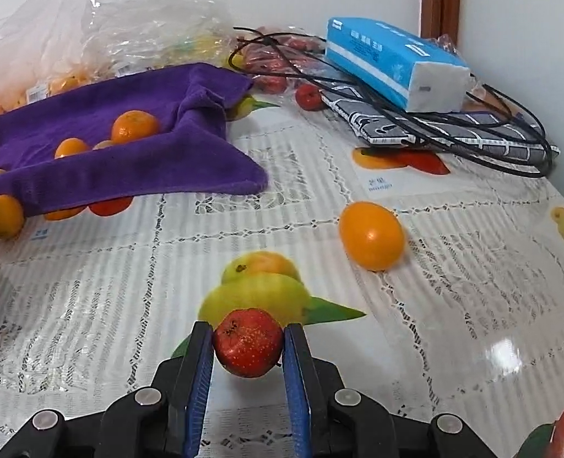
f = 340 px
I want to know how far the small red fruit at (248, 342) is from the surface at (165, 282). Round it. 9cm
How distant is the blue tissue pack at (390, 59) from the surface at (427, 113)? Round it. 6cm
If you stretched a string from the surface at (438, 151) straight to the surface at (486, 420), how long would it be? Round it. 22cm
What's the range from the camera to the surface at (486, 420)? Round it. 11cm
